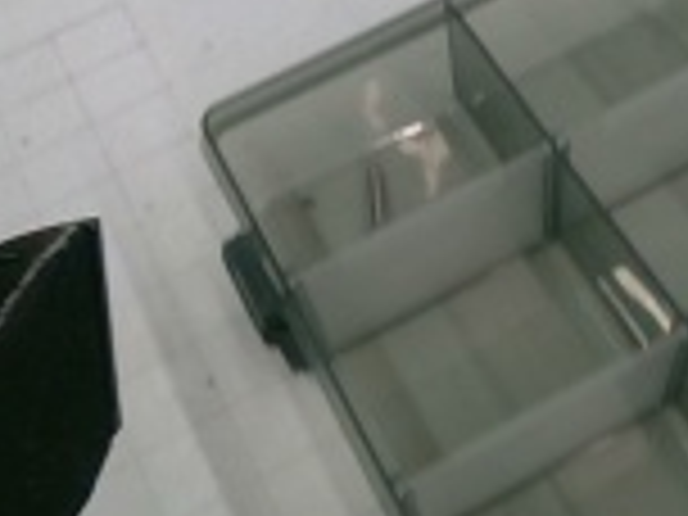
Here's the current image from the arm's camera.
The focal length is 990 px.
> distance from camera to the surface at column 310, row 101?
0.233 meters.
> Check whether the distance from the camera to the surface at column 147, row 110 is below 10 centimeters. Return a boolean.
False
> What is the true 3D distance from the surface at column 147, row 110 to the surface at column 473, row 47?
0.103 meters.
